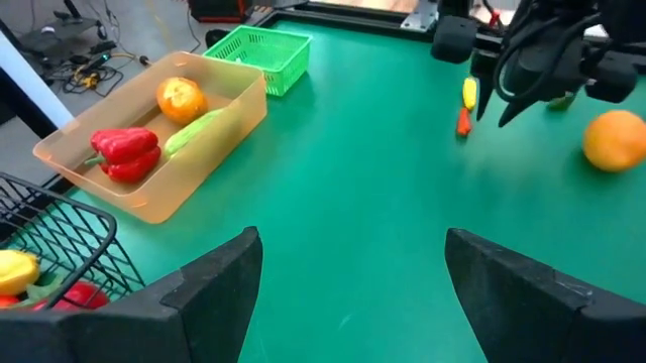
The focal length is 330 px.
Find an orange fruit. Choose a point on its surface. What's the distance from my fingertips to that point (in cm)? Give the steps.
Where the fingertips would meet: pixel (356, 241), depth ~ 11.0 cm
Orange fruit: pixel (181, 98), depth ~ 45.9 cm
Forward = object depth - fingertip depth = 45.9 - 11.0 = 34.9 cm
Right of the fingertips ~ -21.4 cm
Down from the fingertips ~ -14.1 cm
Distance = sqrt(forward**2 + right**2 + down**2) = sqrt(34.9**2 + (-21.4)**2 + (-14.1)**2) = 43.3 cm
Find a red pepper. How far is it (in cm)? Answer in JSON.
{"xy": [122, 151], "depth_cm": 39.3}
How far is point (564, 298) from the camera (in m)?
0.061
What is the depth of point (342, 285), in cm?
31.7
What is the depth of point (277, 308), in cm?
30.9
